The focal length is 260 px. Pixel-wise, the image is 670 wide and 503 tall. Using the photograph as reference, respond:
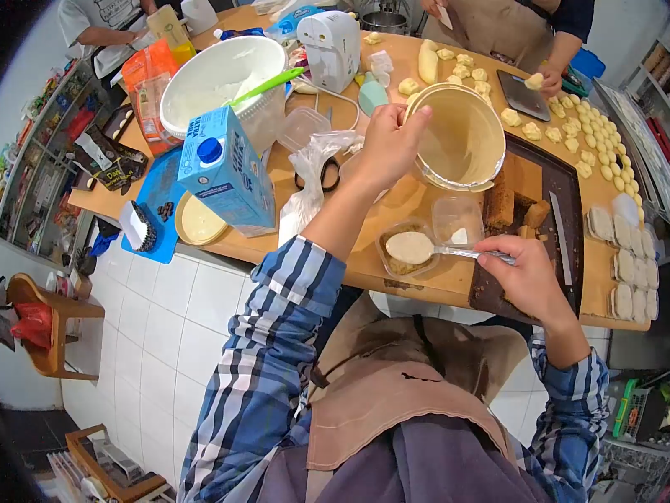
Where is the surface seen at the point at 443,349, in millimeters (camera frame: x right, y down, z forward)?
(224, 207, 479)

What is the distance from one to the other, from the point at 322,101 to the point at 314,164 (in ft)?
0.756

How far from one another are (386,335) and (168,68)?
0.702 meters

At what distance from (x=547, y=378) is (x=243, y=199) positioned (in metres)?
0.438

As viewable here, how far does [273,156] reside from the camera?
0.443 metres

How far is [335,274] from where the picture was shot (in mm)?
283

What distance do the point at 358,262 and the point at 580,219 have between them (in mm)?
473

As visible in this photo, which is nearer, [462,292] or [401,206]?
[462,292]

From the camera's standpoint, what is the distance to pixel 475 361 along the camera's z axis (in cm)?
45.1

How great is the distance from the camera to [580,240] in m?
0.330

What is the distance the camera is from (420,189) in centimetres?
40.1

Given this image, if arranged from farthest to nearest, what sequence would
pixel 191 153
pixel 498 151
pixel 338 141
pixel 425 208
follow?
pixel 425 208, pixel 338 141, pixel 498 151, pixel 191 153

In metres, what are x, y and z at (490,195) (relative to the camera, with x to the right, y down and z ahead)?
(0.255, -0.094, 0.363)

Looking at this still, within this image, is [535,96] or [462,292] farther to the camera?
[535,96]

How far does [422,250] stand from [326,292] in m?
0.126

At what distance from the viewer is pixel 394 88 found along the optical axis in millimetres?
488

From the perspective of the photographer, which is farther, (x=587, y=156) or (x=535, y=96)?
(x=535, y=96)

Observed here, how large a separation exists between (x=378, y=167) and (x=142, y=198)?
0.525m

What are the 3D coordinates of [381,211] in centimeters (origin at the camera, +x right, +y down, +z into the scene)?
(7.3, -6.3, 39.6)

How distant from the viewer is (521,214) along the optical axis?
1.168 feet

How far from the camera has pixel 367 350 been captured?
459mm

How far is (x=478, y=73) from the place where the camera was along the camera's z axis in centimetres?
45.9

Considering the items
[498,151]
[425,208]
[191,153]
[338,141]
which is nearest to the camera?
[191,153]
